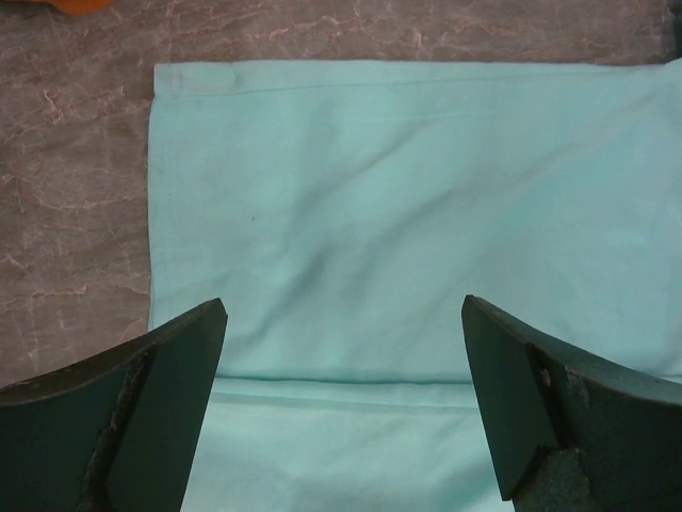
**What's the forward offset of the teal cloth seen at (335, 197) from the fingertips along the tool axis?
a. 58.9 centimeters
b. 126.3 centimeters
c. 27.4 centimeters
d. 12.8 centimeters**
d.

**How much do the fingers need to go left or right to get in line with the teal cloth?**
0.6 centimeters left

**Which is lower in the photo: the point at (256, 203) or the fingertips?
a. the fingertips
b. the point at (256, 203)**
a.

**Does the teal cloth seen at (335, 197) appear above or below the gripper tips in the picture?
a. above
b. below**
a.

